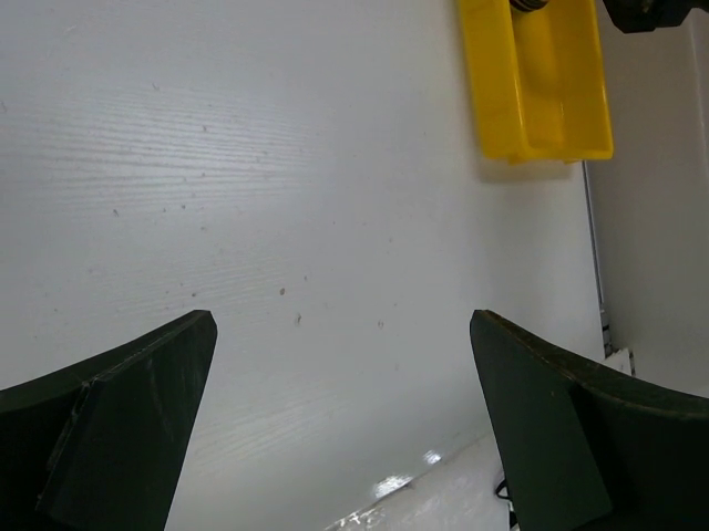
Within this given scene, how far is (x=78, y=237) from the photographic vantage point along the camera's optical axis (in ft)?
0.87

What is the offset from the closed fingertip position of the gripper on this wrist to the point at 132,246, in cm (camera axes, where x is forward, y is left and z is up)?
(13.3, 14.2, 3.3)

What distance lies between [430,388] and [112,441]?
39.0 cm

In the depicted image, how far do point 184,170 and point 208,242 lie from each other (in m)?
0.05

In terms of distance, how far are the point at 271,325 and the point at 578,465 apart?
284mm

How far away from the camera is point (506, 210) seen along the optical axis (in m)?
0.55

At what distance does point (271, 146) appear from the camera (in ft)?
1.15

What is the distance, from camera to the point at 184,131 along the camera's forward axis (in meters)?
0.31

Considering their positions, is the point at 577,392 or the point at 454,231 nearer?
the point at 577,392

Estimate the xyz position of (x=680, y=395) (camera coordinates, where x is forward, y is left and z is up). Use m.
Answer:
(0.076, -0.057, -0.022)

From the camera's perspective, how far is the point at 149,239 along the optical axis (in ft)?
0.95

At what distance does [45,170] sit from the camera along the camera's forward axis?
0.840 feet

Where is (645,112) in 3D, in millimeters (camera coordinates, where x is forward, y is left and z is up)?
(678, -455, 253)

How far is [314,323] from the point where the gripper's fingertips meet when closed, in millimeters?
220

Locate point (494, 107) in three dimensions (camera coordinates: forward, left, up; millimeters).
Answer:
(500, -159, 190)

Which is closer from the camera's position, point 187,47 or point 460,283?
point 187,47

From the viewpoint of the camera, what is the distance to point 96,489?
83mm

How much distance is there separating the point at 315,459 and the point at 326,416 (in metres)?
0.04

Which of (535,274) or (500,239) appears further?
(535,274)

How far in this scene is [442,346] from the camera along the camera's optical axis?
1.516 ft

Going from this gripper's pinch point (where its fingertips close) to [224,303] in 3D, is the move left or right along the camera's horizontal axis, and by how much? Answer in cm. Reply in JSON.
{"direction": "left", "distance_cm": 9.2}

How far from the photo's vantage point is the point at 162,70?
0.30 m

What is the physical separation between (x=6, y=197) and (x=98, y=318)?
0.08m

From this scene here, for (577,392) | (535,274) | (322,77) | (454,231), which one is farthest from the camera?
(535,274)

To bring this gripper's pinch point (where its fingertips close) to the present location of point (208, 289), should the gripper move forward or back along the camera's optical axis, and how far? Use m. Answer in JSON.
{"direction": "forward", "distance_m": 0.163}

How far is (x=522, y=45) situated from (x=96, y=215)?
58.3cm

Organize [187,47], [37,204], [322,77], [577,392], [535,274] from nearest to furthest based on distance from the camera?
[577,392] → [37,204] → [187,47] → [322,77] → [535,274]
